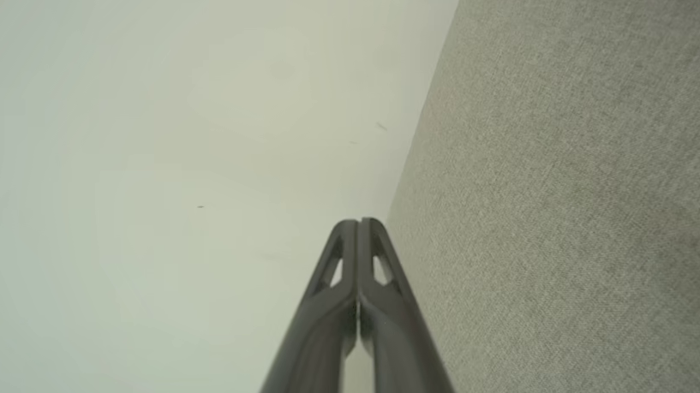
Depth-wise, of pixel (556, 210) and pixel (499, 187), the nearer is pixel (556, 210).
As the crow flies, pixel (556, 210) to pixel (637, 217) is 4.6 cm.
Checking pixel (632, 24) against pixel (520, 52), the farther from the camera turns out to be pixel (520, 52).
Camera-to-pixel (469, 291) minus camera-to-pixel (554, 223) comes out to 6.5 cm.
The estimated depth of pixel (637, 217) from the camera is 15.7 cm.
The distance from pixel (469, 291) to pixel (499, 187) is 7.0 cm.
